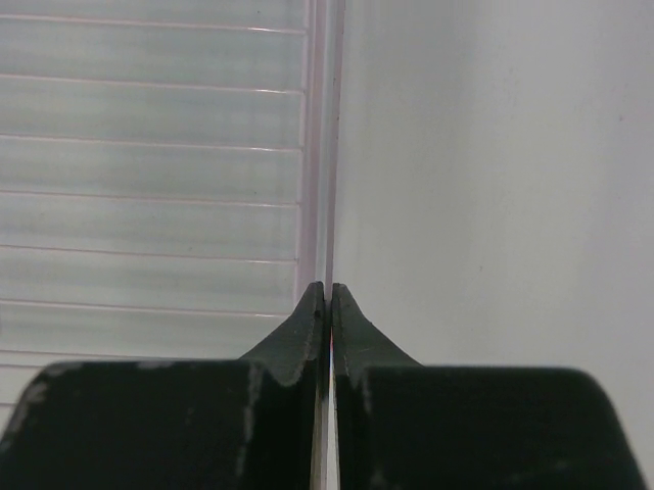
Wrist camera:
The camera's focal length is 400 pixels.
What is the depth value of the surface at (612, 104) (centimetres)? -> 22.7 cm.
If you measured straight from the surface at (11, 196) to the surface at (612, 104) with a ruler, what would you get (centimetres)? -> 35.6 cm.
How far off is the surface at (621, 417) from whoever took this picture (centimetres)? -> 26.1 cm.
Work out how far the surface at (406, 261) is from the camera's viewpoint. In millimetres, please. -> 242 mm.
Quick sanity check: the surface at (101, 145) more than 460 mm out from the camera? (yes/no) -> No.
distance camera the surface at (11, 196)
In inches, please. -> 9.3 in.
